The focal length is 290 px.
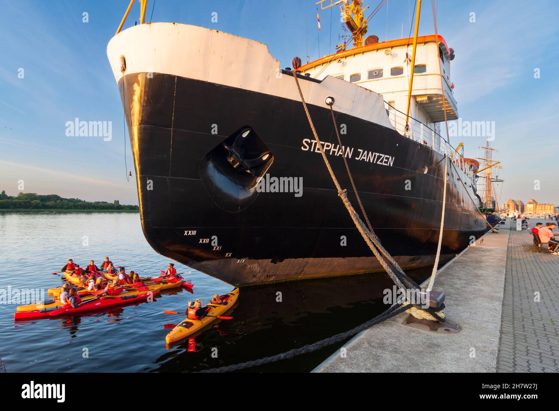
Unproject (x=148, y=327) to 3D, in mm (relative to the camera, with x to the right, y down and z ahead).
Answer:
(-3795, 3534, 8383)

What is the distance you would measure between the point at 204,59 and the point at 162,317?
25.2 feet

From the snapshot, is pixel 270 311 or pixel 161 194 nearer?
pixel 161 194

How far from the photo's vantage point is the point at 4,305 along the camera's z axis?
10.6 metres

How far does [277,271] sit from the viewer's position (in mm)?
8852

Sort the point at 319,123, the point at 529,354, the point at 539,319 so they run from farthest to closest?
the point at 319,123 → the point at 539,319 → the point at 529,354

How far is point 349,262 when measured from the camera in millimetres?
9859

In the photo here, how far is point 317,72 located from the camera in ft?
47.9

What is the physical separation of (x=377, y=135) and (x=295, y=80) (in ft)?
10.1

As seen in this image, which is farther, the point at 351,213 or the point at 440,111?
the point at 440,111

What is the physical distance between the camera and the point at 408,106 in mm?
9539

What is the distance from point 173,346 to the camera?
681 centimetres

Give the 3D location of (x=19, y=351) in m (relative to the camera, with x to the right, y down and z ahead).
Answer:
(-6.37, 3.57, 7.08)

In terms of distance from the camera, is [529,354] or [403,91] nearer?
[529,354]

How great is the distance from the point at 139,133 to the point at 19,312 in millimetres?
7909

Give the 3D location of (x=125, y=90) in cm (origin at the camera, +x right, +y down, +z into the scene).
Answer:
(-346, -259, 652)

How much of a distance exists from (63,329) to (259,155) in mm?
7652

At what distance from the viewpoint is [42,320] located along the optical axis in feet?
30.2

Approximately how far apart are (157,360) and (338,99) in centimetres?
759

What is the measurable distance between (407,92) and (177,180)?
1044cm

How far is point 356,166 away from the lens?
8.40 meters

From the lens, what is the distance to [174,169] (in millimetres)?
6602

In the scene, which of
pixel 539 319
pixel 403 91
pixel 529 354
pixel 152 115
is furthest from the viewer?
pixel 403 91
